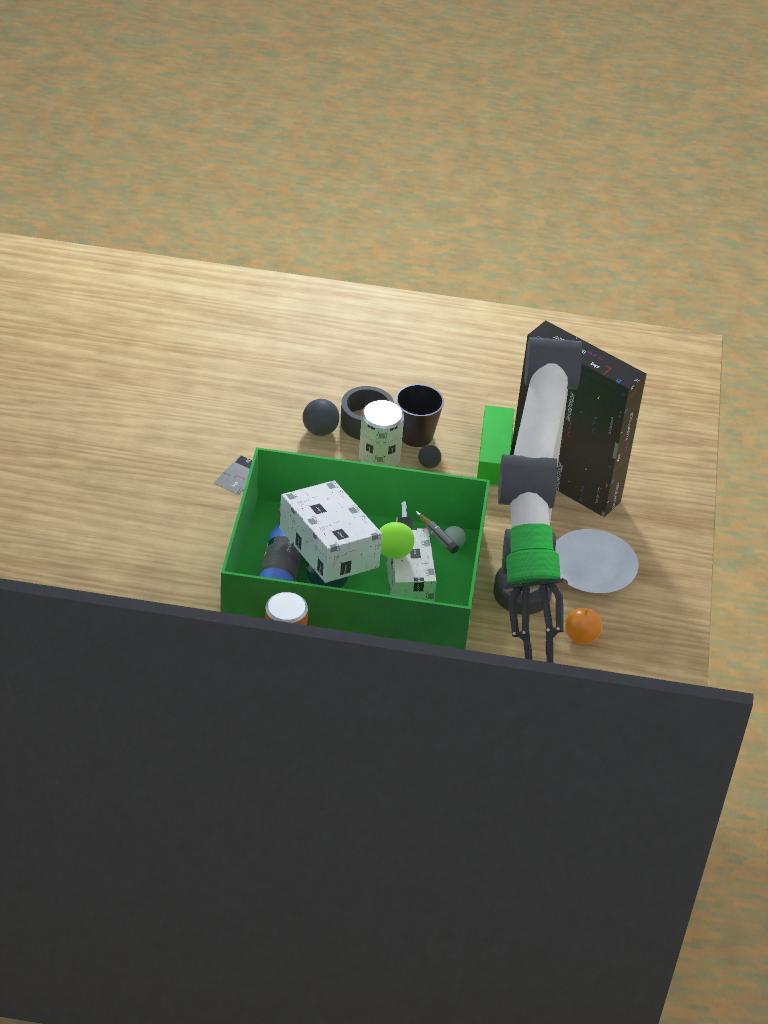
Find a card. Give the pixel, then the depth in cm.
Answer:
(235, 475), 346.3 cm

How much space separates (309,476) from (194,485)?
0.711ft

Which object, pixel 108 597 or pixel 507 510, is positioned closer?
pixel 108 597

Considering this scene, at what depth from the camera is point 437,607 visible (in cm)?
311.4

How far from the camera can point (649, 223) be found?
5.419 m

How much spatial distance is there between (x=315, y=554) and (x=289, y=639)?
44.2 cm

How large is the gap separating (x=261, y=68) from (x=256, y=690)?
11.234ft

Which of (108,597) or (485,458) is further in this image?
(485,458)

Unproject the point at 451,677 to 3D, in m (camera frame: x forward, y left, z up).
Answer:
(2.740, -0.094, -0.230)

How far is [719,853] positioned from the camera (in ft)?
12.856

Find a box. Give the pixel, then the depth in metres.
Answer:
(330,531), 3.154 metres

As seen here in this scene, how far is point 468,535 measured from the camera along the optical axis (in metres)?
3.388

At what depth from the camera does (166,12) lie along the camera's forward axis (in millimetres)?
6052

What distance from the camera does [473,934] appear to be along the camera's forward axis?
3162mm

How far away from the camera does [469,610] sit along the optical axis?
310.9 cm

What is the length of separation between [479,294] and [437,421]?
168.7 cm

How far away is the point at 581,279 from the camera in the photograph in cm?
522.1

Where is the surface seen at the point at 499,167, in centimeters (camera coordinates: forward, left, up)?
(556.7, -32.6, 97.2)

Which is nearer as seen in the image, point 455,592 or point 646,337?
point 455,592
